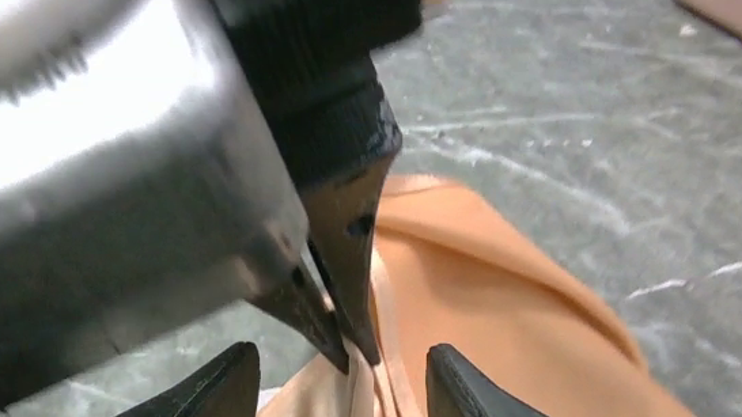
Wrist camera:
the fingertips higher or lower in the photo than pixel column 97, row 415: higher
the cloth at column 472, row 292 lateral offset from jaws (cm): 5.1 right
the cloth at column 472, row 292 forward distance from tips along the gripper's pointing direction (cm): 7.7
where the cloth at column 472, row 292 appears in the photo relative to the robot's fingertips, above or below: above
